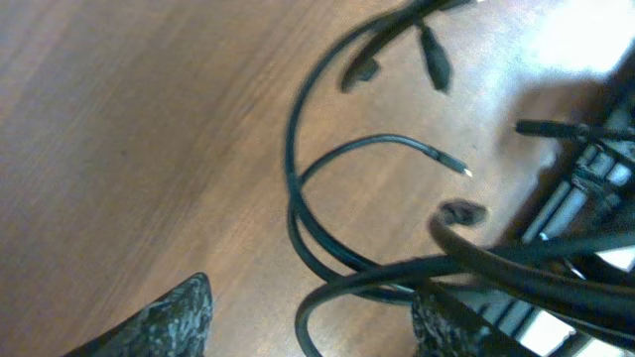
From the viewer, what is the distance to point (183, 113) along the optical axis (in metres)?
0.395

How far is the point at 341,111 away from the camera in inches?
14.88

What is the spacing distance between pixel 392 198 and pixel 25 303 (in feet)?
1.569

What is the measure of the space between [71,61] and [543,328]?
0.642 metres

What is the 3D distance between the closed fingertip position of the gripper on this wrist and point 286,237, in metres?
0.289

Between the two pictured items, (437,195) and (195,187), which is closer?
(437,195)

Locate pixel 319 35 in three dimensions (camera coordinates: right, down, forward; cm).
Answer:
(0.2, -17.1, 38.3)

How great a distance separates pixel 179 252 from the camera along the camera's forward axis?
0.390 metres

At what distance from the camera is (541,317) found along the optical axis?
0.338 metres

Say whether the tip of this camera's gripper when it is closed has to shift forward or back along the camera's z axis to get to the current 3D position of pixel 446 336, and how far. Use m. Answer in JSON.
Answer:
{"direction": "back", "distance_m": 0.019}

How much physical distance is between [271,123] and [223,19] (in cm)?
14.4

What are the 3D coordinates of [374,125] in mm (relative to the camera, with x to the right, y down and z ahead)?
(65, -62, 375)

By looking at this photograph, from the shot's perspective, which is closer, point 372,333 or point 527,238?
point 527,238

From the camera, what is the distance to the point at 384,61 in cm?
37.6

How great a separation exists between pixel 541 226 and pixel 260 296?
0.321 m

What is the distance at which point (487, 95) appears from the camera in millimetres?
365

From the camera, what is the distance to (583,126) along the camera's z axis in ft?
1.155

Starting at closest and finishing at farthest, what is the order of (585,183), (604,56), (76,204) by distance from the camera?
(585,183), (604,56), (76,204)

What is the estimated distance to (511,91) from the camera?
14.29 inches

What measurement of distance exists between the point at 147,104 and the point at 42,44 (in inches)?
6.59

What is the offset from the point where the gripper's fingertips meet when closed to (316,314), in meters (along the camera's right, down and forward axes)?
(-0.002, 0.125, 0.279)

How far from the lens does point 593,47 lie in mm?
357

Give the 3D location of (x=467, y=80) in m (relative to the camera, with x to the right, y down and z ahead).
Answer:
(0.171, -0.113, 0.367)

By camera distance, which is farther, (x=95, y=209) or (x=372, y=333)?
(x=95, y=209)

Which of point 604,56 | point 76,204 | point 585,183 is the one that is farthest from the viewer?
point 76,204

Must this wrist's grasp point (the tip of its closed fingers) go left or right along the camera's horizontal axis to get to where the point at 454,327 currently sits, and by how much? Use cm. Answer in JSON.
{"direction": "right", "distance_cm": 3.1}

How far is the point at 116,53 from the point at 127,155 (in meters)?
0.131
